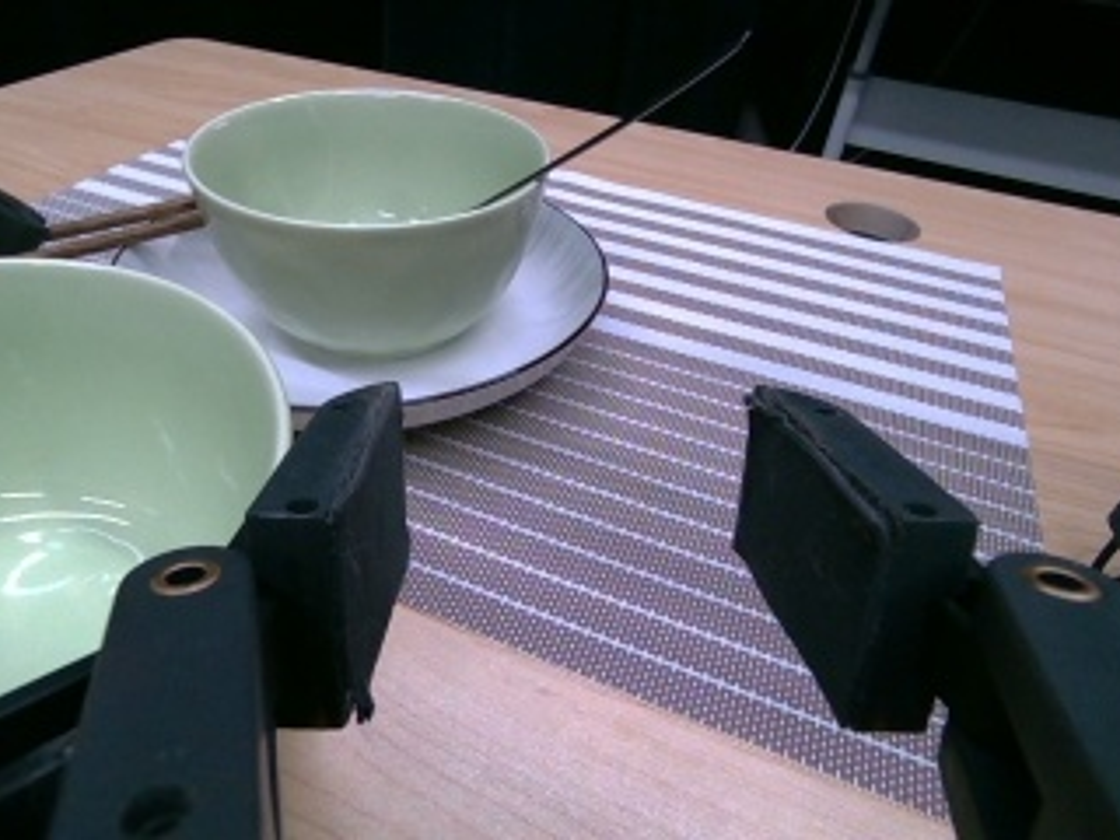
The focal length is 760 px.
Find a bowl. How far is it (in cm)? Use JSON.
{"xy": [341, 180], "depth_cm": 30.8}
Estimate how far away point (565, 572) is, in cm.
21.3
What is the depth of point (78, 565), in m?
0.170
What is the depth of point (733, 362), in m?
0.297
